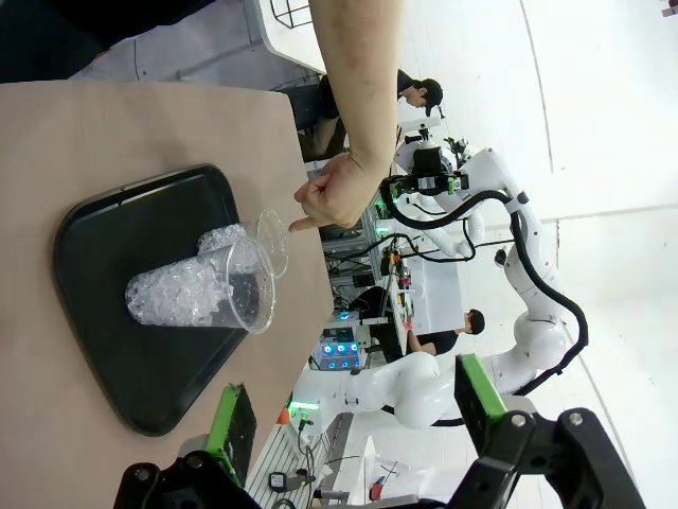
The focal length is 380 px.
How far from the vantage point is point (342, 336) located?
124.54 inches

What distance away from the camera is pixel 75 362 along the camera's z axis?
291 mm

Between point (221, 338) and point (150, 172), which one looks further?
point (221, 338)

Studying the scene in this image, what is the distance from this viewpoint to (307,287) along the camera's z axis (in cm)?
92.0

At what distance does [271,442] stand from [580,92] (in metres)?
4.122

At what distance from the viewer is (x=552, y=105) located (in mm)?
3277

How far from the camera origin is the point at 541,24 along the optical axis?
9.614 ft

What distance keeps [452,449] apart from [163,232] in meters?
3.114

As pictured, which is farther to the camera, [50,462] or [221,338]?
[221,338]

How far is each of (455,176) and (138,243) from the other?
1.719ft

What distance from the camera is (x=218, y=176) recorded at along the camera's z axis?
0.548m

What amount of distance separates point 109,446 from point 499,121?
4.075 meters

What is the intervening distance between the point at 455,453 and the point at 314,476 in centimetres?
227.6

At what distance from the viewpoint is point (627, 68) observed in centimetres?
281.3

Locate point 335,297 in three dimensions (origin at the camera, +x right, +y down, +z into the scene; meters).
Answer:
(-0.104, 0.186, 3.150)

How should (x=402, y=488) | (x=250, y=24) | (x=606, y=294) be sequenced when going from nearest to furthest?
(x=402, y=488), (x=250, y=24), (x=606, y=294)

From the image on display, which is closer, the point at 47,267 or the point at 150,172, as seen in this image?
the point at 47,267

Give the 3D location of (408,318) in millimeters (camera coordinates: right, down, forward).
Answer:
(472, 341, 2940)

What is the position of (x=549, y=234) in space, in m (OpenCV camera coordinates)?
(2.234, -0.444, 3.827)

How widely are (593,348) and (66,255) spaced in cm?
427.7

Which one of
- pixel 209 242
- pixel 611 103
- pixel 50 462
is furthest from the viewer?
pixel 611 103

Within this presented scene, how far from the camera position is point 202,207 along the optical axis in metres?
0.523

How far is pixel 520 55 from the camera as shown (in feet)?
10.332
